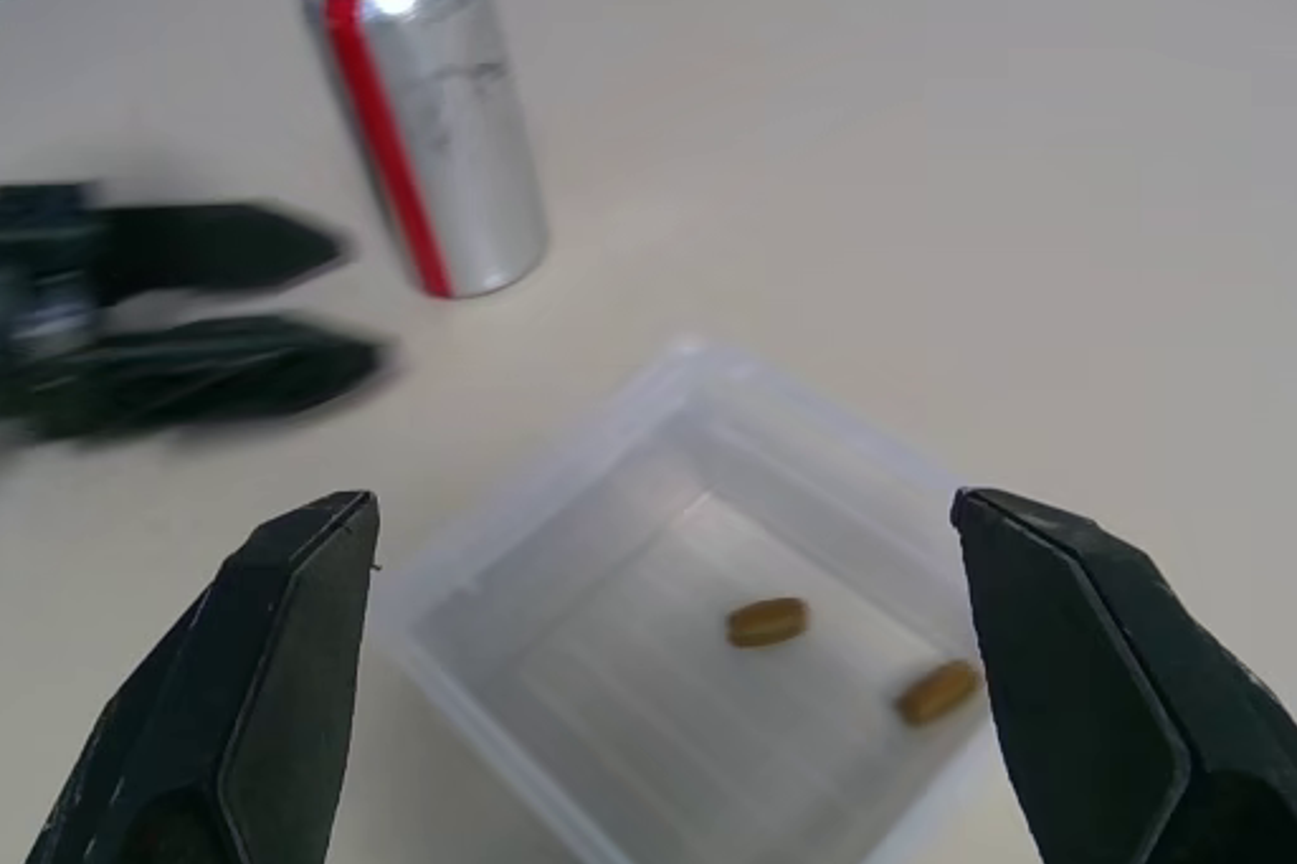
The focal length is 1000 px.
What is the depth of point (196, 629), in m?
0.09
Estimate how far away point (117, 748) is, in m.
0.08
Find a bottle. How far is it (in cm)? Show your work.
Pixel: (424, 97)
Endpoints: (346, 124), (507, 63)
Size in the image = √((507 − 346)² + (124 − 63)²) = 172 px
Actual size ≈ 5.6 cm
Depth = focal length × actual size ÷ size in the image = 1000 × 5.6 ÷ 172 = 32.6 cm
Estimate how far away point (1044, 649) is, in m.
0.10
